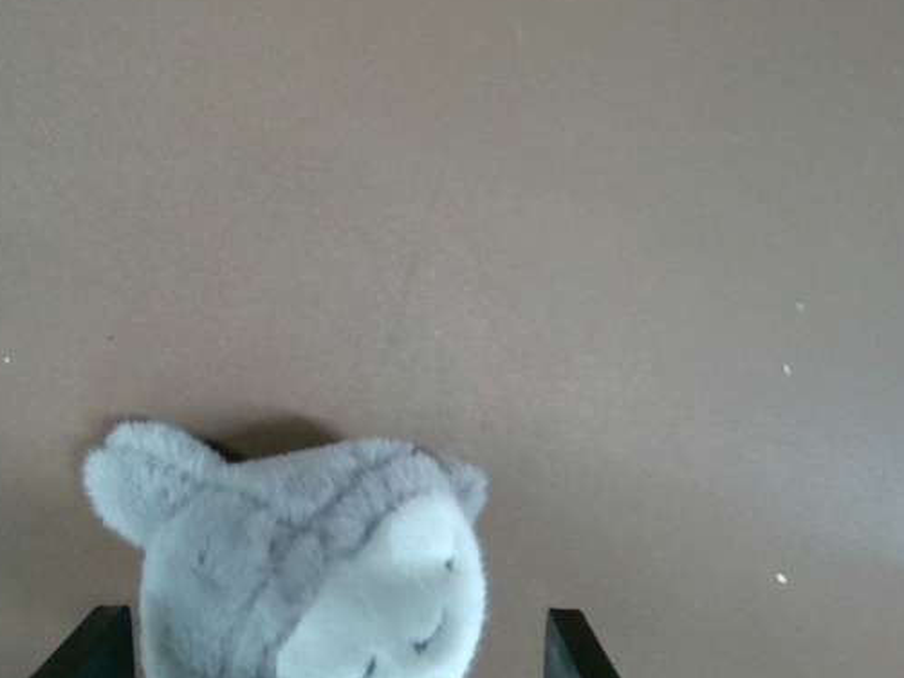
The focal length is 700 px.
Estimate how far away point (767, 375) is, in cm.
26.4
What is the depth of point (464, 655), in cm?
17.5
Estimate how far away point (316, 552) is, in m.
0.158
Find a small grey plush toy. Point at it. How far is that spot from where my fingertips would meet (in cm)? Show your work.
Where the fingertips would meet: at (338, 648), depth: about 16.4 cm
Small grey plush toy: at (314, 579), depth: about 15.5 cm
Ahead = object depth - fingertip depth = 15.5 - 16.4 = -0.9 cm
Right of the fingertips: about -0.5 cm
Down from the fingertips: about -1.9 cm
Distance = sqrt(ahead^2 + right^2 + down^2) = sqrt((-0.9)^2 + (-0.5)^2 + (-1.9)^2) = 2.2 cm
